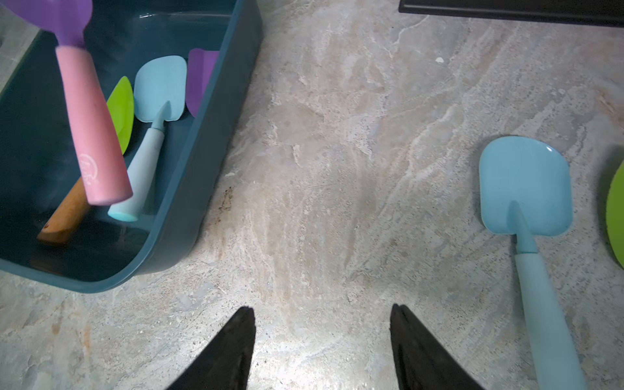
- the light blue shovel lateral offset relative to the gripper: 18.9 cm right
- Image-frame vertical shift to point the gripper at the light blue shovel: Up
- the light blue shovel offset from the fingertips along pointing direction: 12.8 cm
